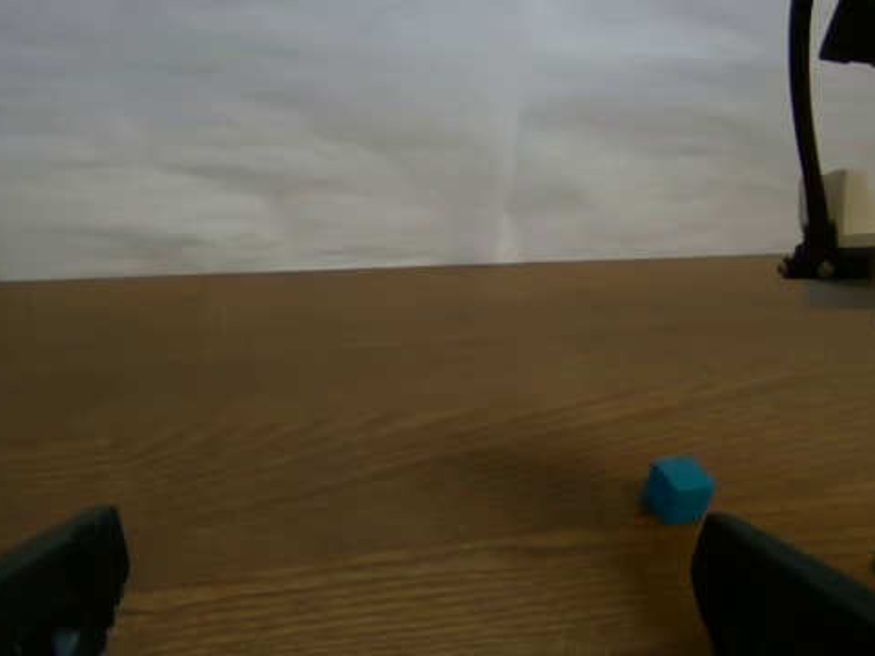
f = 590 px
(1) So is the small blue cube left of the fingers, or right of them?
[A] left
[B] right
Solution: [B] right
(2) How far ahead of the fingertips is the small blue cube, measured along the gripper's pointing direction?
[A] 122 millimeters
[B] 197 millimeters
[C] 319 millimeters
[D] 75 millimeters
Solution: [B] 197 millimeters
